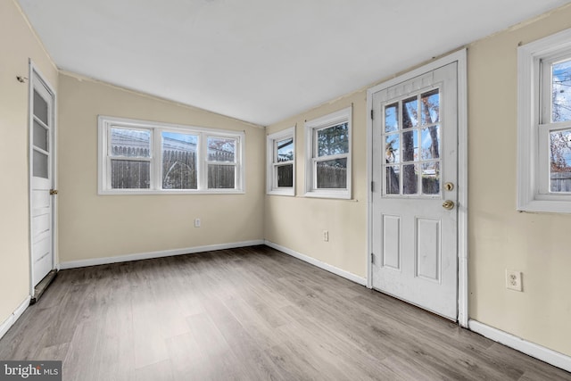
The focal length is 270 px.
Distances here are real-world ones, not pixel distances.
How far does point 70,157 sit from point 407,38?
13.3 ft

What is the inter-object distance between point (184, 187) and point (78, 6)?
260 centimetres

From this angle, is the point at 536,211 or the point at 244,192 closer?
the point at 536,211

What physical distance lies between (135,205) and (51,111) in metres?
1.48

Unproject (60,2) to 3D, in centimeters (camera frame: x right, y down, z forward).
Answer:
(-174, -146, 207)

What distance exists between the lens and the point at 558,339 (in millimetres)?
1626

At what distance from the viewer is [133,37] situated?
2.42 m

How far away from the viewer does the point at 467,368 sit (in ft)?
5.22

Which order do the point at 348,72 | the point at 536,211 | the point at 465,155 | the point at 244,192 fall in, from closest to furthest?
the point at 536,211, the point at 465,155, the point at 348,72, the point at 244,192

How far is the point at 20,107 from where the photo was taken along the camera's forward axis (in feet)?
7.11

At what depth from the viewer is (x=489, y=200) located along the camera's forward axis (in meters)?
1.94

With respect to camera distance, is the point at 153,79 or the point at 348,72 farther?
the point at 153,79

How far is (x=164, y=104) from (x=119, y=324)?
312 centimetres

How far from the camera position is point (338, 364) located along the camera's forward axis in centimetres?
163

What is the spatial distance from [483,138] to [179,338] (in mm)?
2636

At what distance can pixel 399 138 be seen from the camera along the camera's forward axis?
2566 mm

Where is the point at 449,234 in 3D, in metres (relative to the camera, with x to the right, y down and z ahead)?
(1.33, 0.35, 2.17)

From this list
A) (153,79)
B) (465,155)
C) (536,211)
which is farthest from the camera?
(153,79)

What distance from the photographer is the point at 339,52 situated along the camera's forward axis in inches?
90.9

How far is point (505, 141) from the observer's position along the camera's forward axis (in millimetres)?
1848

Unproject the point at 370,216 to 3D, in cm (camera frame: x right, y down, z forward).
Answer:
(90, 27, 284)

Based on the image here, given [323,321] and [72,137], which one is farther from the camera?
[72,137]

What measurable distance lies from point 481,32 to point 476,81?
33 centimetres
